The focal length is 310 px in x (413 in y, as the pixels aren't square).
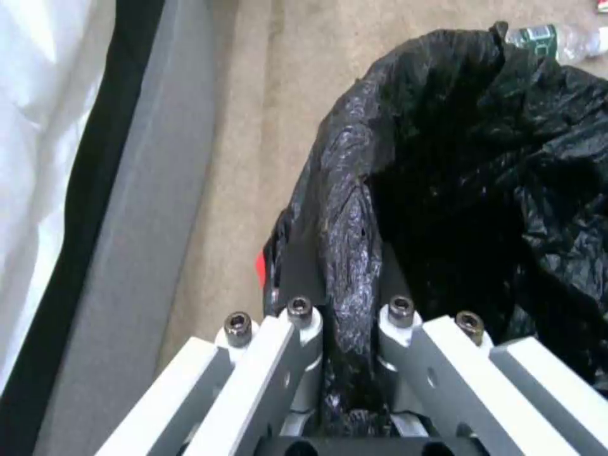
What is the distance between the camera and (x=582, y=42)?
0.539 metres

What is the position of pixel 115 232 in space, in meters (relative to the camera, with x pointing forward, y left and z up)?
(0.435, 0.270, -0.001)

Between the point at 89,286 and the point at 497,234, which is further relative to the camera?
the point at 89,286

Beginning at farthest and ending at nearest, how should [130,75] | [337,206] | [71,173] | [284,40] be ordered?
[284,40] > [130,75] > [71,173] > [337,206]

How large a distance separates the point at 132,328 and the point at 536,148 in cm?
50.4

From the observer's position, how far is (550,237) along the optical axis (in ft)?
0.586

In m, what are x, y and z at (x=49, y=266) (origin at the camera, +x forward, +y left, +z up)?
(0.291, 0.244, -0.025)

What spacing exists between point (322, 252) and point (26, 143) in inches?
12.30

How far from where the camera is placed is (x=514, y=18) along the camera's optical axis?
2.062 ft

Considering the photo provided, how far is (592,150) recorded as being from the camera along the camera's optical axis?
0.159m

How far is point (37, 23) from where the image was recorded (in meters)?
0.294

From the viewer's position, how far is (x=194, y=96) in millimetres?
655

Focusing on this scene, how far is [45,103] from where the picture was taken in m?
0.305

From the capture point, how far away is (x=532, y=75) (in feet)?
0.514

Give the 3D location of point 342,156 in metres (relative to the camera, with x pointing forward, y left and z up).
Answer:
(0.122, -0.014, 0.022)

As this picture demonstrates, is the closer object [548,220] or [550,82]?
[550,82]

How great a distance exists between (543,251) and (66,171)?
0.437 m

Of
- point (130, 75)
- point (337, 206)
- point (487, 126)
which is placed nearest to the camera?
point (337, 206)

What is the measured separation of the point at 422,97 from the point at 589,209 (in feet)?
0.361

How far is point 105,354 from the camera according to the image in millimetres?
410

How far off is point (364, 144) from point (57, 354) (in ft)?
1.309

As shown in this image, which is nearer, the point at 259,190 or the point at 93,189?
the point at 93,189

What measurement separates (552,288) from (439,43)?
12.9 cm
